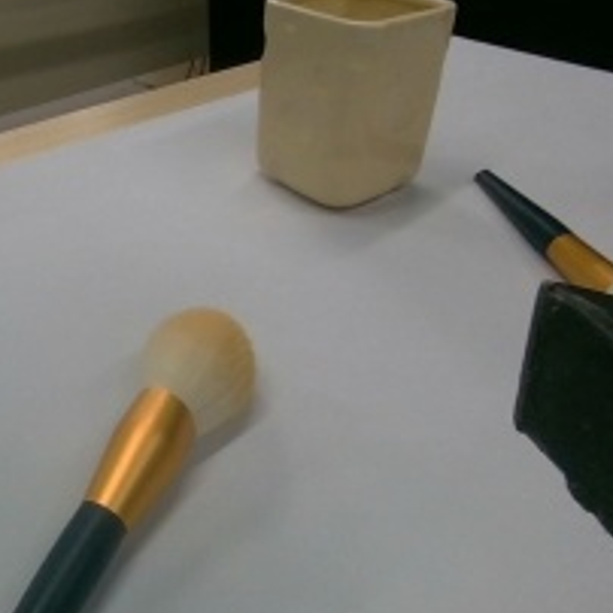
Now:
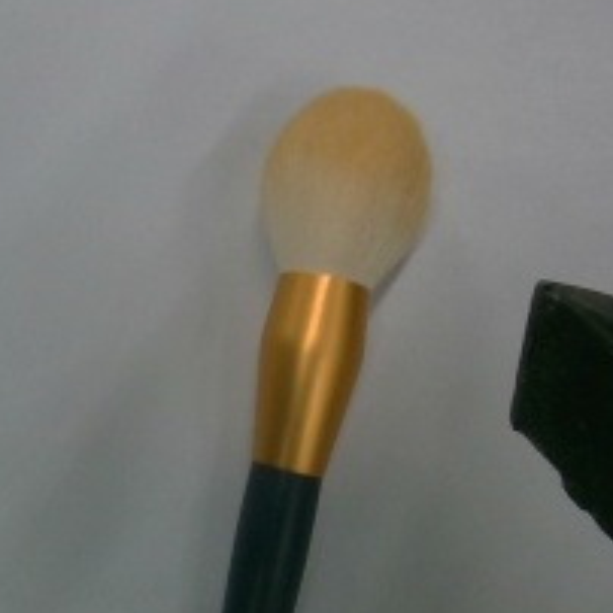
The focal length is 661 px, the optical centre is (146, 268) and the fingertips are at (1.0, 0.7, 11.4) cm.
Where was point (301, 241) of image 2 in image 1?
[157, 370]
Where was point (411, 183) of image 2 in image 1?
[233, 360]
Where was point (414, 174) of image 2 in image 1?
[237, 356]
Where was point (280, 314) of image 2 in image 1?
[134, 408]
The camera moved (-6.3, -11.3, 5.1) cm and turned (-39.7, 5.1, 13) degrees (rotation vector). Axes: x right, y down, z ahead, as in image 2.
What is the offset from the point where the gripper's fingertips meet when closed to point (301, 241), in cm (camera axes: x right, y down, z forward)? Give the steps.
In image 1: (157, 370)
Lens distortion: small
Without the rotation = (157, 370) rotated by (39.7, -5.1, -13) degrees = (60, -122)
Shift in y = -122 − 241 = -363 px
Pixels from centre = -122 − 268 = -390 px
Depth = (focal length × move down − pixels from centre × move ahead) / shift = (661 × (-11.3) − (-390) × 5.1) / (-363) = (-7469.3 − (-1989)) / (-363) = -5480.3 / (-363) = 15.1 cm
Right of the camera = (x − centre x) × depth / focal length = (301 − 146) × 15.1 / 661 = 3.5 cm
Down from the camera = (y − centre y) × depth / focal length = (241 − 268) × 15.1 / 661 = -0.6 cm
From the fingertips = (right, down, depth) − fingertips = (3.5, -0.6, 15.1) − (1.0, 0.7, 11.4) = (2.5, -1.3, 3.7) cm
Between the fingers? no
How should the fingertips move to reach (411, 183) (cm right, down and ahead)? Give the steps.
In image 1: (233, 360)
Lens distortion: small
Without the rotation = (233, 360) rotated by (39.7, -5.1, -13) degrees = (143, -156)
Shift in y = -156 − 183 = -339 px
Pixels from centre = -156 − 268 = -424 px
Depth = (focal length × move down − pixels from centre × move ahead) / shift = (661 × (-11.3) − (-424) × 5.1) / (-339) = (-7469.3 − (-2162.4)) / (-339) = -5306.9 / (-339) = 15.7 cm
Right of the camera = (x − centre x) × depth / focal length = (411 − 146) × 15.7 / 661 = 6.3 cm
Down from the camera = (y − centre y) × depth / focal length = (183 − 268) × 15.7 / 661 = -2.0 cm
From the fingertips = (right, down, depth) − fingertips = (6.3, -2.0, 15.7) − (1.0, 0.7, 11.4) = (5.3, -2.7, 4.3) cm
Between the fingers? no
